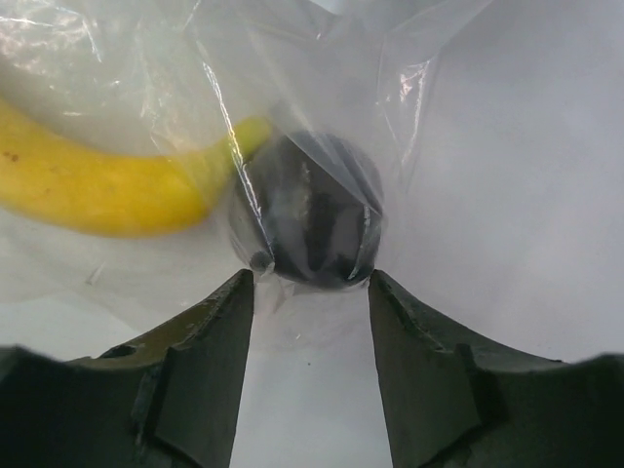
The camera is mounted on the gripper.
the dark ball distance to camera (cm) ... 13.6
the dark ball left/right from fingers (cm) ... left by 0.1
